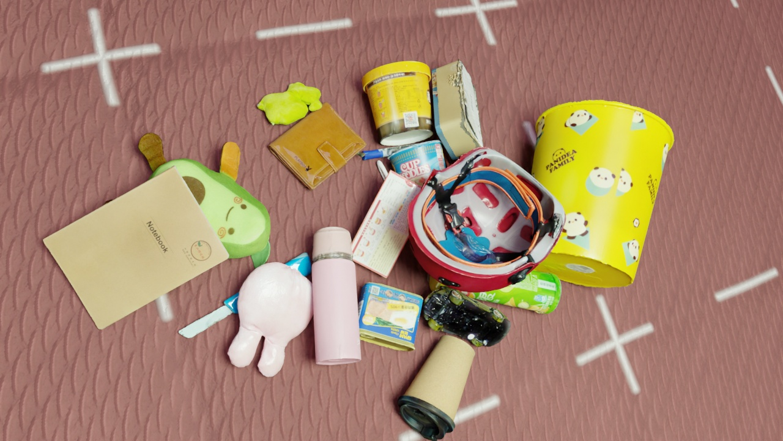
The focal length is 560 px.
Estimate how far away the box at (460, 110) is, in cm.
96.3
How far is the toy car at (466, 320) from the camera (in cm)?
90.3
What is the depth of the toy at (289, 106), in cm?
93.8
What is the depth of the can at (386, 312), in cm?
87.7
